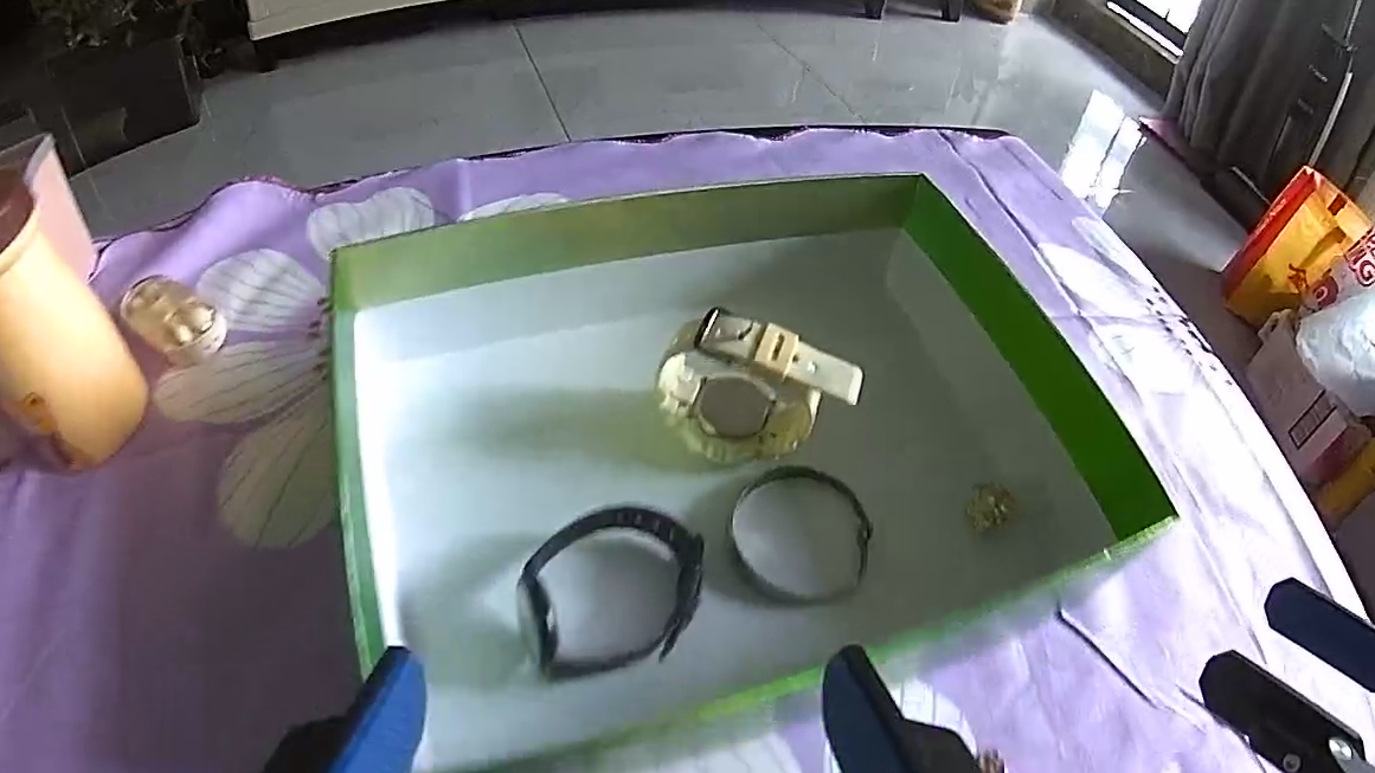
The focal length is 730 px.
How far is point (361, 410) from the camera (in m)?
0.272
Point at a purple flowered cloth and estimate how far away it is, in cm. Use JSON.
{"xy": [117, 644], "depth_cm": 23.8}
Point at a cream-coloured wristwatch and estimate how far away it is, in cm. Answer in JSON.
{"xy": [755, 366], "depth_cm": 25.6}
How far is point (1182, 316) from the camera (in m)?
0.386
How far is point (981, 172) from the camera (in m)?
0.456
